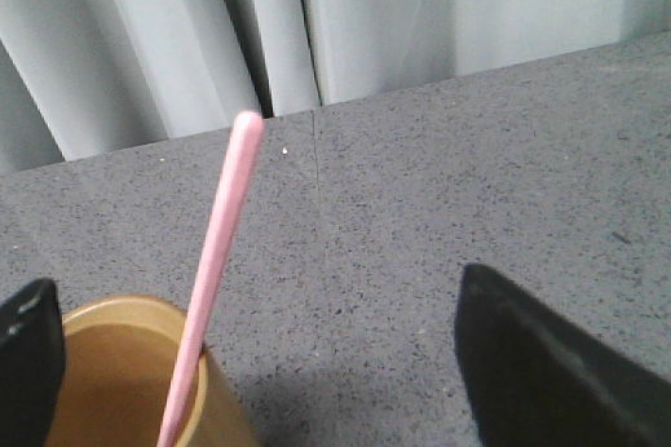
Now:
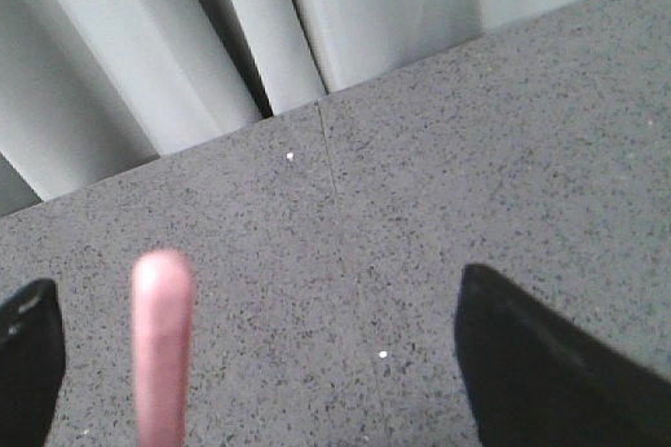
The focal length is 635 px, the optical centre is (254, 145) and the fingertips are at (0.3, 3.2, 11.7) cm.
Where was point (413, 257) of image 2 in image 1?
[371, 234]
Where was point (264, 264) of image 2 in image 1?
[252, 227]
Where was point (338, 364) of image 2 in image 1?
[302, 303]
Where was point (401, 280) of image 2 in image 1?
[359, 249]
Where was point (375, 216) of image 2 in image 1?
[346, 201]
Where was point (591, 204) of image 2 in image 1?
[511, 210]
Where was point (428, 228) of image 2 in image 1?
[386, 214]
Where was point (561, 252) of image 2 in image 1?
[483, 241]
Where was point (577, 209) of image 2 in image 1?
[500, 213]
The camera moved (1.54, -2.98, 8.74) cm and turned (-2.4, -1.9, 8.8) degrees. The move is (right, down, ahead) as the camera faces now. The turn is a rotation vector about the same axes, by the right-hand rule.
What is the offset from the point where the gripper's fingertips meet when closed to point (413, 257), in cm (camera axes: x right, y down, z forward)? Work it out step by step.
Same point in image 1: (371, 234)
Lens distortion: small
With the camera's turn undone = (371, 234) rotated by (2.4, 1.9, -8.8) degrees = (403, 187)
Disparity in y = 187 - 257 = -70 px
Pixels from centre = 187 - 145 = 42 px
Depth = (focal length * move down - pixels from centre * move ahead) / disparity = (635 * (-2.98) - 42 * 8.74) / (-70) = (-1892.3 - 367.08) / (-70) = -2259.38 / (-70) = 32.3 cm
Right of the camera = (x - centre x) * depth / focal length = (413 - 254) * 32.3 / 635 = 8.1 cm
Down from the camera = (y - centre y) * depth / focal length = (257 - 145) * 32.3 / 635 = 5.7 cm
From the fingertips = (right, down, depth) - fingertips = (8.1, 5.7, 32.3) - (0.3, 3.2, 11.7) = (7.8, 2.5, 20.6) cm
Between the fingers? no
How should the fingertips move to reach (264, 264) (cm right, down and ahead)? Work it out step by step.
Same point in image 1: (252, 227)
Lens distortion: small
With the camera's turn undone = (252, 227) rotated by (2.4, 1.9, -8.8) degrees = (283, 198)
Disparity in y = 198 - 264 = -66 px
Pixels from centre = 198 - 145 = 53 px
Depth = (focal length * move down - pixels from centre * move ahead) / disparity = (635 * (-2.98) - 53 * 8.74) / (-66) = (-1892.3 - 463.22) / (-66) = -2355.52 / (-66) = 35.7 cm
Right of the camera = (x - centre x) * depth / focal length = (264 - 254) * 35.7 / 635 = 0.6 cm
Down from the camera = (y - centre y) * depth / focal length = (264 - 145) * 35.7 / 635 = 6.7 cm
From the fingertips = (right, down, depth) - fingertips = (0.6, 6.7, 35.7) - (0.3, 3.2, 11.7) = (0.3, 3.5, 24.0) cm
Between the fingers? no
